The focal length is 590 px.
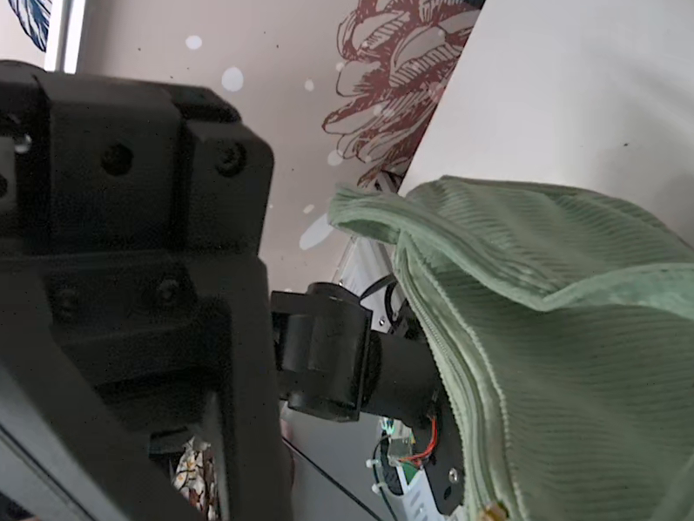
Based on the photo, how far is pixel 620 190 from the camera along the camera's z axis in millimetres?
352

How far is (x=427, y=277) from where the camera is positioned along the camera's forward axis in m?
0.250

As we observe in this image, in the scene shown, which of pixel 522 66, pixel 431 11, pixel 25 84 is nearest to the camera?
pixel 25 84

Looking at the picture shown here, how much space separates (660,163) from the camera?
1.090 feet

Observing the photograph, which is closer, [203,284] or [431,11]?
[203,284]

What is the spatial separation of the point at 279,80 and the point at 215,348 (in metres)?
0.576

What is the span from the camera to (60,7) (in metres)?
0.564

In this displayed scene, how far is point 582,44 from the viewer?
1.387ft

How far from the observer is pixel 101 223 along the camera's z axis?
12.0 centimetres

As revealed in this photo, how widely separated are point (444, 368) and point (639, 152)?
0.191 meters

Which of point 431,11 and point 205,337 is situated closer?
point 205,337

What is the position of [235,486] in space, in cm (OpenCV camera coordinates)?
(-1.8, 3.4, 8.8)

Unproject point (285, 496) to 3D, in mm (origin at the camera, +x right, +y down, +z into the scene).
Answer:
(-10, 35, 89)

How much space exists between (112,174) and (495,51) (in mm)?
471

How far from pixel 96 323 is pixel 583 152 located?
0.349 metres

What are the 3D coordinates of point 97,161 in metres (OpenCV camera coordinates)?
(-0.050, -0.018, 0.116)

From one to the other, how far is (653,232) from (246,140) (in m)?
0.233

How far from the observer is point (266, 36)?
2.089ft

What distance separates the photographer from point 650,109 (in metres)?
0.350

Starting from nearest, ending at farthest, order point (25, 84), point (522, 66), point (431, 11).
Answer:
point (25, 84) → point (522, 66) → point (431, 11)

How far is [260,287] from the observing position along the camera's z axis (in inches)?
4.84

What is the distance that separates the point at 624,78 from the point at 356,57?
0.340m
